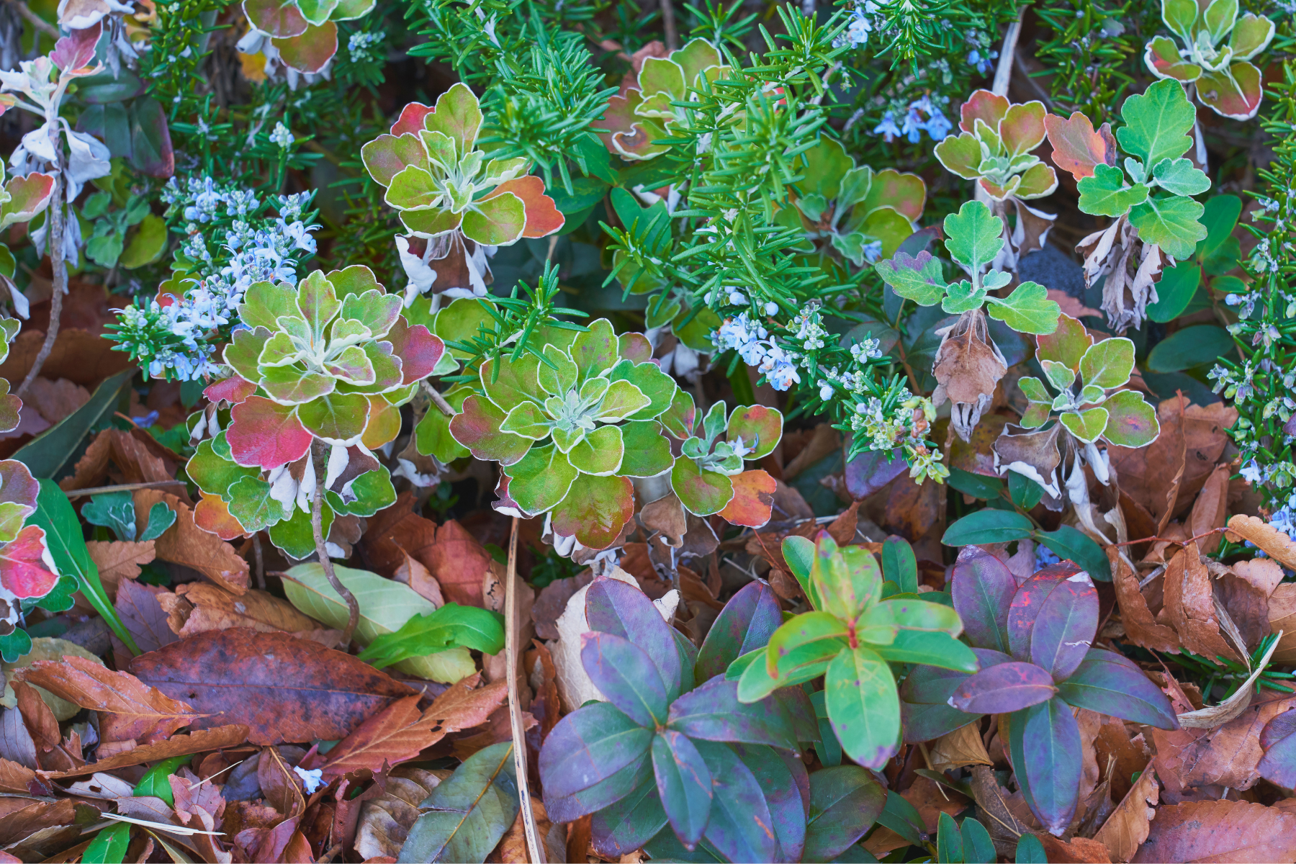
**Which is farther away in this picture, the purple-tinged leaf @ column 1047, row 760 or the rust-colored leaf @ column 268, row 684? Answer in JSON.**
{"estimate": "rust-colored leaf"}

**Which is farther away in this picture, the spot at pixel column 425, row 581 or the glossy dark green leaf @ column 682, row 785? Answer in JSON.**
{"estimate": "spot at pixel column 425, row 581"}

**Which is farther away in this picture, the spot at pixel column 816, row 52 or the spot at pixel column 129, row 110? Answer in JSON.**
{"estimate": "spot at pixel column 129, row 110"}

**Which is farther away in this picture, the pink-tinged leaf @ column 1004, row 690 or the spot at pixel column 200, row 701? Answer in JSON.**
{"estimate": "spot at pixel column 200, row 701"}

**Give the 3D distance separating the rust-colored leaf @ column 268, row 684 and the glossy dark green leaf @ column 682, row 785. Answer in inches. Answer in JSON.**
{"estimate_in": 7.6}

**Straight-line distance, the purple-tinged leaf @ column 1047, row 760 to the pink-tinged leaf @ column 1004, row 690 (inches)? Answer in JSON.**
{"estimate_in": 1.3}

